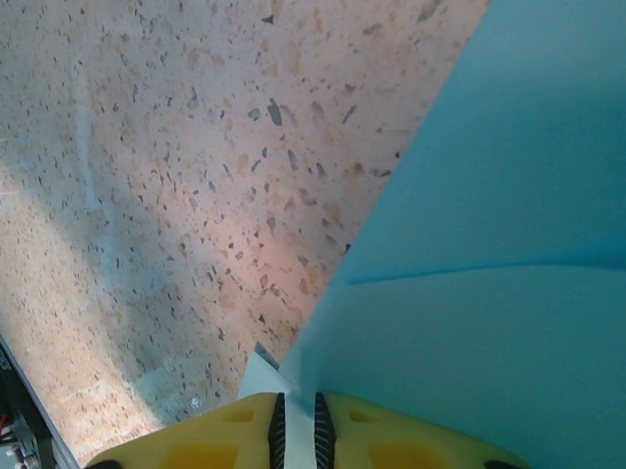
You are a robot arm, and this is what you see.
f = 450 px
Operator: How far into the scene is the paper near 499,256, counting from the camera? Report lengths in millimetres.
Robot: About 60 millimetres
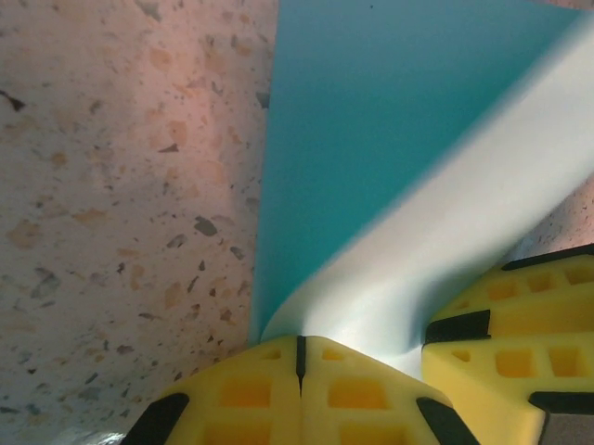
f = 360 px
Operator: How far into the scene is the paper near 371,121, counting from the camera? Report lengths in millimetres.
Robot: About 84 millimetres
